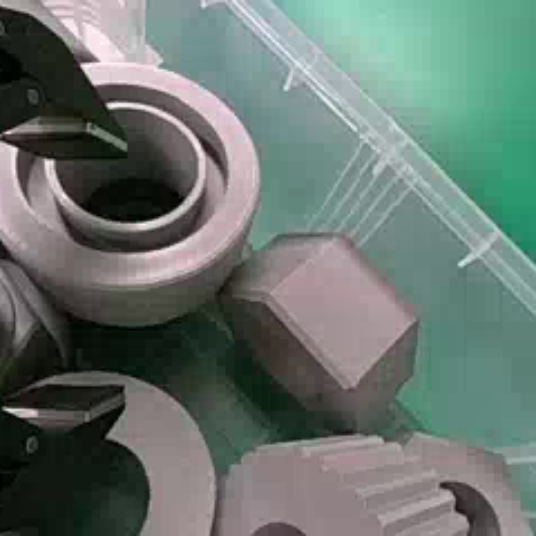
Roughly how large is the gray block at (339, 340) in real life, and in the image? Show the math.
Physical span ≈ 9.2 cm
Edge pixels: (259, 252), (393, 399)
Span in the image = √((393 - 259)² + (399 - 252)²) = 199 px
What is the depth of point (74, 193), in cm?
20.0
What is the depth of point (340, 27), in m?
0.404
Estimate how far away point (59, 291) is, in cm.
17.1
